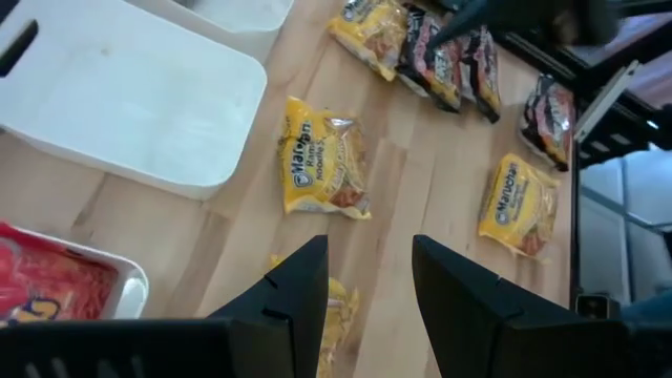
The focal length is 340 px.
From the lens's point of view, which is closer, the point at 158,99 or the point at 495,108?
the point at 158,99

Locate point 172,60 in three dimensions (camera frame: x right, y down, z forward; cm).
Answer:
(-17.4, -13.9, 35.4)

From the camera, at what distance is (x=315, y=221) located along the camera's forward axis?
39.4 cm

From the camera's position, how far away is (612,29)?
0.209 metres

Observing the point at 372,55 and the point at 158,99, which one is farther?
the point at 372,55

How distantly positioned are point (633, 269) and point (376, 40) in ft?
7.146

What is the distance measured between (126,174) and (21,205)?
85mm

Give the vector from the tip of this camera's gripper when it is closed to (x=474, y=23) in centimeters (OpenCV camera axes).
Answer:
(7.7, -12.8, 10.7)

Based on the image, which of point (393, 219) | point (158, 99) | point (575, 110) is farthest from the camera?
point (575, 110)

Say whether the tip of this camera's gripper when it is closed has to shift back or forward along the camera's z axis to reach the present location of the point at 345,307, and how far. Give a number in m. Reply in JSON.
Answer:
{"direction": "forward", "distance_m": 0.239}

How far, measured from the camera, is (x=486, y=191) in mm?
508

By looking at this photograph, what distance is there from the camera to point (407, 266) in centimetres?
42.4

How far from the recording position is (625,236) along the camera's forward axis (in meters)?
1.895

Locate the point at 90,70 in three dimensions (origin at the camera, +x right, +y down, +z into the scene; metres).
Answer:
(-0.254, -0.125, 0.343)

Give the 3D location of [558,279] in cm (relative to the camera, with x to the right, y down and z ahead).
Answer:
(33.4, 13.3, 51.4)

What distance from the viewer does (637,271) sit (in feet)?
6.068

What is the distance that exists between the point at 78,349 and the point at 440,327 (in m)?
0.074

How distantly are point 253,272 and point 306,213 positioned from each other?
0.087 m

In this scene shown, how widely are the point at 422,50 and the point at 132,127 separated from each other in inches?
14.84

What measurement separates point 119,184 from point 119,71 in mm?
123

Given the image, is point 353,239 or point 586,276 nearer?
point 353,239

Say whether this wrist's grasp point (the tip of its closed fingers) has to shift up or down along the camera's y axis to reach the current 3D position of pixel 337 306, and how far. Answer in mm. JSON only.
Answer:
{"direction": "down", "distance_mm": 96}

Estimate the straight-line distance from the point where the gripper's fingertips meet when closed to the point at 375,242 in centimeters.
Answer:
31.1

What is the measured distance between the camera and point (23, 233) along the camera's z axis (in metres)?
0.227

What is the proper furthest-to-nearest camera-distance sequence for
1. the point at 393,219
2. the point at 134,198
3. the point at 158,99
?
the point at 393,219 → the point at 158,99 → the point at 134,198

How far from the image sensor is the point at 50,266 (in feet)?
0.778

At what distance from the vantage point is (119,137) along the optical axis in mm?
338
